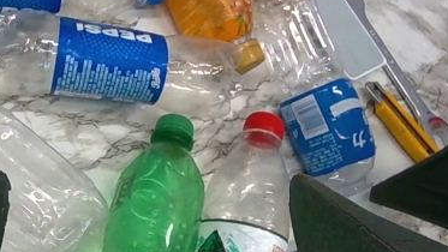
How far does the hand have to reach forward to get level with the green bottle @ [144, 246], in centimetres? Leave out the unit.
4.0
